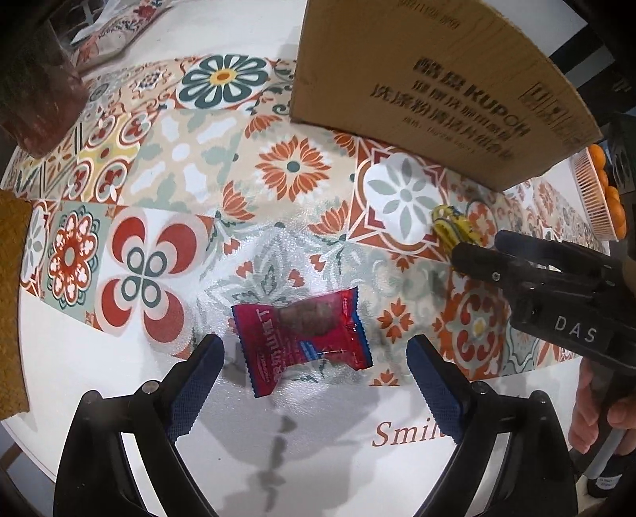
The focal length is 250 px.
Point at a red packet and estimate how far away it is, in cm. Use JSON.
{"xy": [305, 331], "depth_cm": 13.0}
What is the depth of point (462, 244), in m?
0.128
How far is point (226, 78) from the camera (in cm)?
17.0
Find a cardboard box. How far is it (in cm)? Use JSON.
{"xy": [445, 81], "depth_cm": 10.0}
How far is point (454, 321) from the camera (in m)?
0.176
